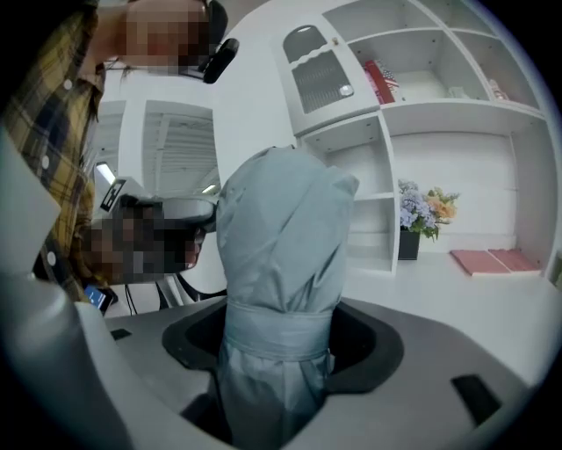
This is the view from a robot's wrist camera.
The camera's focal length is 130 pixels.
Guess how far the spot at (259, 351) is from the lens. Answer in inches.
2.6

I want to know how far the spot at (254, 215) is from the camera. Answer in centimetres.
7.9

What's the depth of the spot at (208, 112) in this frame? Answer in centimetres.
119.8

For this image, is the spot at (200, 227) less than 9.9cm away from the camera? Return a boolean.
False

